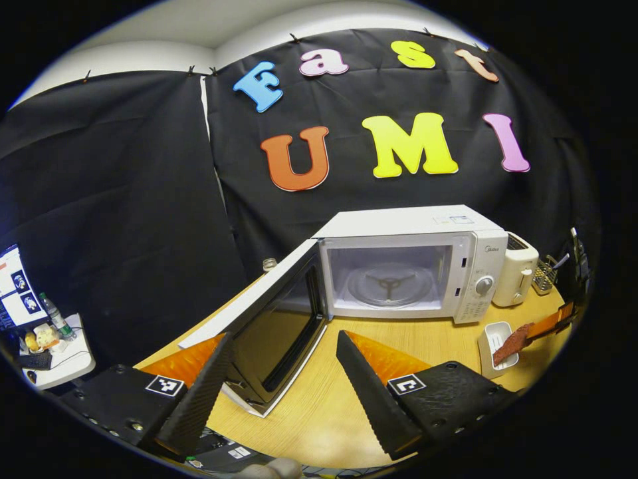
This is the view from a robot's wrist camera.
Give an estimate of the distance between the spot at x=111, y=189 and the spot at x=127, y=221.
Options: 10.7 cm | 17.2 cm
17.2 cm
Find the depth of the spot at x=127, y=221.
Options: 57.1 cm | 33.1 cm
57.1 cm
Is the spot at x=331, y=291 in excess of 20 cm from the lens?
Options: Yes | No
Yes
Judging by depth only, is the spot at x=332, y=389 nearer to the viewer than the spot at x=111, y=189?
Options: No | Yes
Yes
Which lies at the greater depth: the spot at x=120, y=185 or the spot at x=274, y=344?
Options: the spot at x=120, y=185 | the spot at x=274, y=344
the spot at x=120, y=185
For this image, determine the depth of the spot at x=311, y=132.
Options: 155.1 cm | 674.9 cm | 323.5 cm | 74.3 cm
74.3 cm
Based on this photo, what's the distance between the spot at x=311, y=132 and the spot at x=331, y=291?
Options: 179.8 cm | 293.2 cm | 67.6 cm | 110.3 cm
67.6 cm
